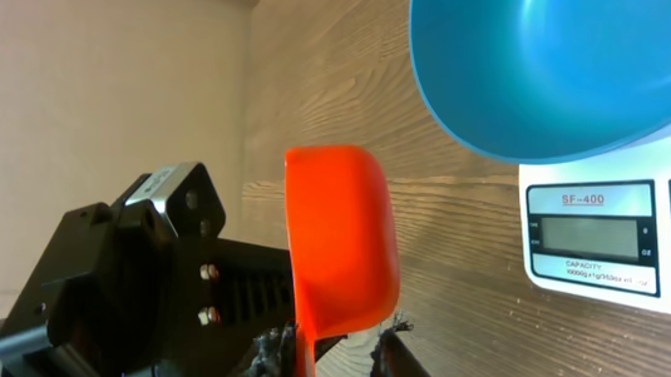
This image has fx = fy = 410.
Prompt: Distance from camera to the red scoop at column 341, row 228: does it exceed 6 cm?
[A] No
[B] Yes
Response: B

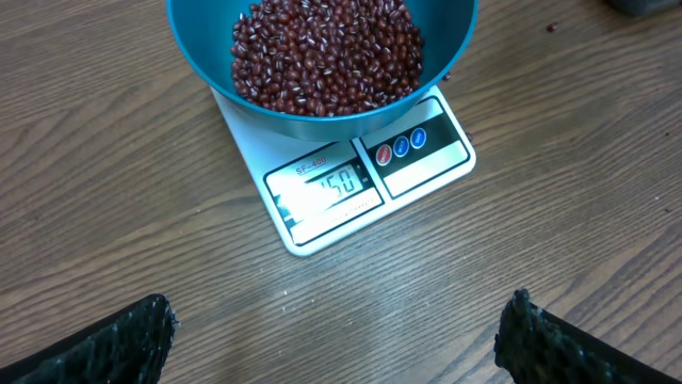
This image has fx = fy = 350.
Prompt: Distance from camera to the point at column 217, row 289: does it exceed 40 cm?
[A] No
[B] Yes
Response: A

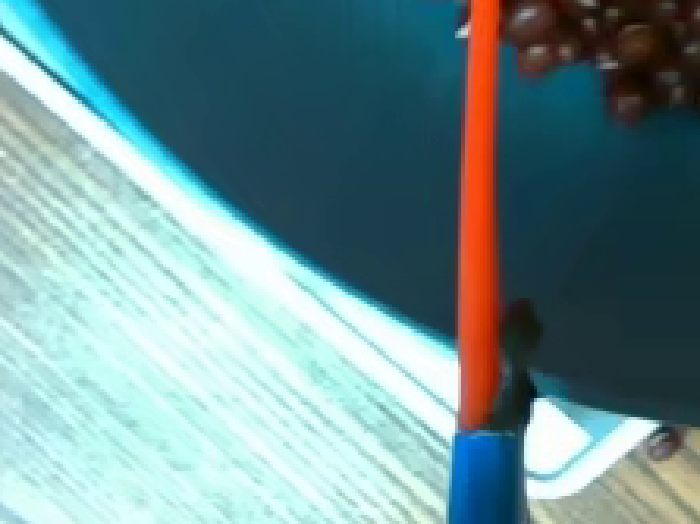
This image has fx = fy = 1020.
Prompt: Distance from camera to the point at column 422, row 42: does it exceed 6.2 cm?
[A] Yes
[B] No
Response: A

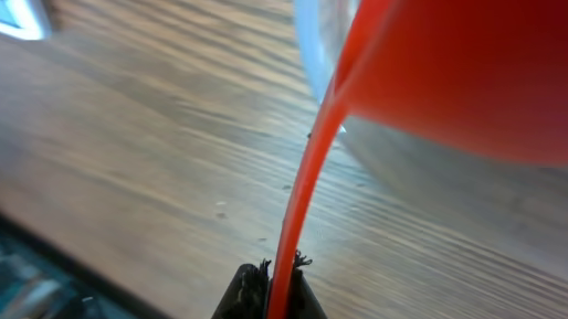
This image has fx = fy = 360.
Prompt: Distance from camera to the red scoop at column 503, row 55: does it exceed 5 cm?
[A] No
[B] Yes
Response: B

